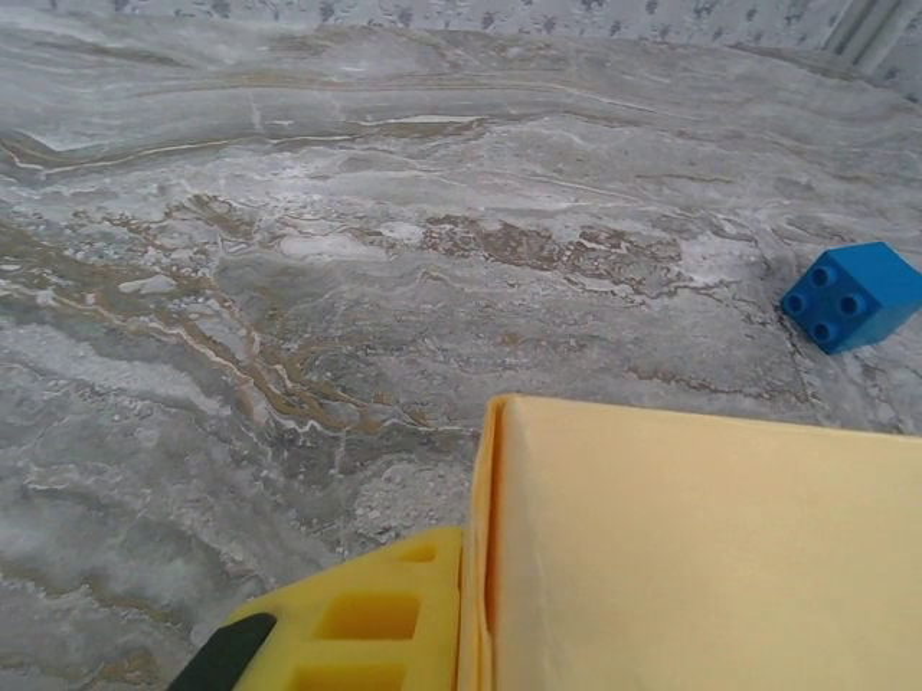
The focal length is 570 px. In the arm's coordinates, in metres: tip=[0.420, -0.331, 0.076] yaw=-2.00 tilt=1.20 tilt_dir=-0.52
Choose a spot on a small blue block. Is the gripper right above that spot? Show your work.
Small blue block: pixel (859, 291)
Where the gripper would land: (422, 650)
Error right in the image ≈ 0.157 m
Error up in the image ≈ 0.128 m
Image right, in the arm's axes = (cos(yaw), sin(yaw)) = (cos(-2.00), sin(-2.00)) = (-0.416, -0.909)
Image up, in the arm's axes = (-sin(yaw), cos(yaw)) = (0.909, -0.416)
Move = error right × image right + error up × image up = 0.157 × (-0.416, -0.909) + 0.128 × (0.909, -0.416) = (0.051, -0.196) m
New position = tip + move = (0.420, -0.331) + (0.051, -0.196) = (0.471, -0.527) m
Distance to move = √(0.051² + (-0.196)²) = 0.203 m
Lined up (within 0.02 m)? 0.203 ≥ 0.02, so no
